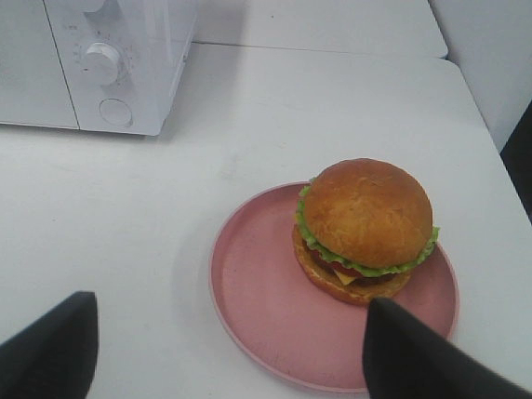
Tell me whether the burger near (364, 230) is left or right of the end effector. right
how far is the pink plate near (255, 307) off the gripper centerline, left or right (millimeters)? Say it as you would aloud. right: twenty millimetres
how far ahead of the gripper tips is the pink plate near (255, 307) along its axis
Use millimeters. Say it as you would aloud. two hundred twenty-nine millimetres
Ignoring left-right and up-down, how far ahead of the fingers along the tool axis is the burger near (364, 230) (millimeters)? Say it as you would aloud. one hundred ninety-eight millimetres
